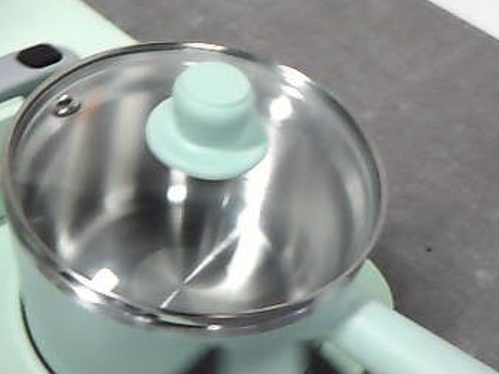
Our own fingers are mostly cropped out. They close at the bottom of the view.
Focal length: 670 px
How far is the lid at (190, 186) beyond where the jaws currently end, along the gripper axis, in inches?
5.5 in

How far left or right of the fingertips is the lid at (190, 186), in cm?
2.7 cm to the left

